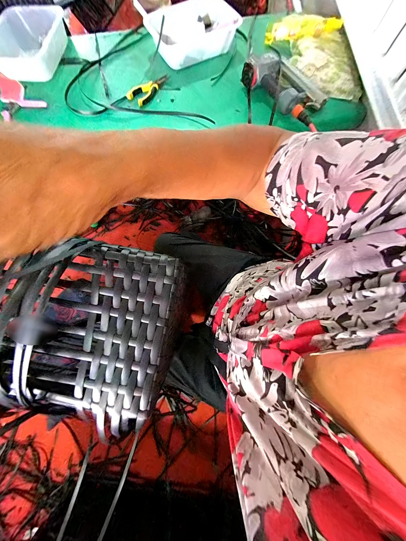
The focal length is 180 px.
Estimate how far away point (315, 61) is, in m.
0.513
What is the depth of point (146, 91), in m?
0.581
